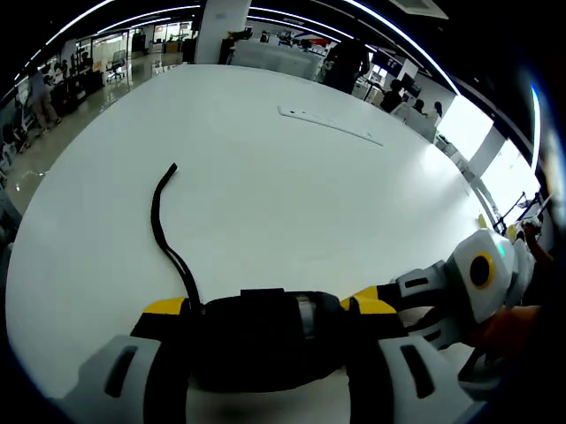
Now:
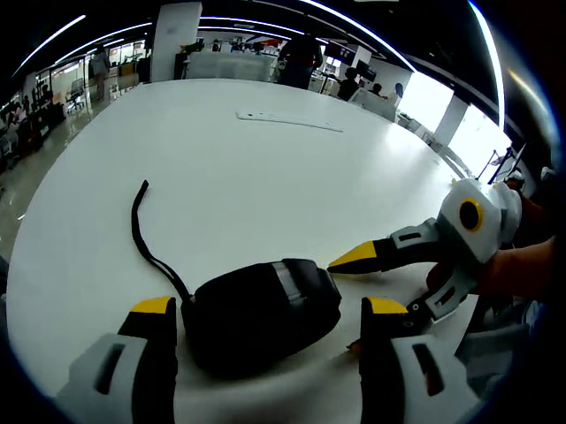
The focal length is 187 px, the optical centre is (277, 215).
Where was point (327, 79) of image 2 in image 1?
[372, 87]
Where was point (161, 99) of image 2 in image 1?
[202, 81]
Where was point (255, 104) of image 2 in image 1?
[298, 102]
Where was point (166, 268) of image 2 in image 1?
[179, 261]
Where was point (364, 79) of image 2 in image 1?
[408, 94]
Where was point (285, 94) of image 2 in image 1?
[328, 97]
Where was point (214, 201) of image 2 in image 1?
[240, 199]
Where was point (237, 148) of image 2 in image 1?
[273, 146]
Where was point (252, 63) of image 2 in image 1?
[299, 59]
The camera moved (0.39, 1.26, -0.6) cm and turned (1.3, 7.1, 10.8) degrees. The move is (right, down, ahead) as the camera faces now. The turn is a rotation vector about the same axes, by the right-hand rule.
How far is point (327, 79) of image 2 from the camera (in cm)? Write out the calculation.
Same point in image 1: (372, 87)
Lens distortion: too large to triangulate
Depth: about 272.7 cm
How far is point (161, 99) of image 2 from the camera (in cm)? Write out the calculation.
Same point in image 1: (202, 81)
Lens distortion: too large to triangulate
Depth: about 40.8 cm
